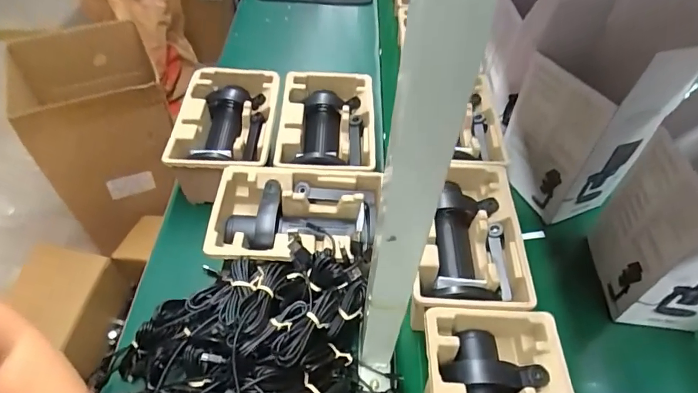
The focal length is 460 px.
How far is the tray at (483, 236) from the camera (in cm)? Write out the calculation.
Endpoints: (473, 164), (473, 308)
Actual size ≈ 19.3 cm
Size in the image = 308 - 164 = 144 px
Depth = focal length · actual size / size in the image = 460 · 19.3 / 144 = 61.7 cm
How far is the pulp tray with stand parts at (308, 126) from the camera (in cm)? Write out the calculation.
Endpoints: (279, 121), (374, 121)
Actual size ≈ 15.3 cm
Size in the image = 374 - 279 = 95 px
Depth = focal length · actual size / size in the image = 460 · 15.3 / 95 = 74.1 cm
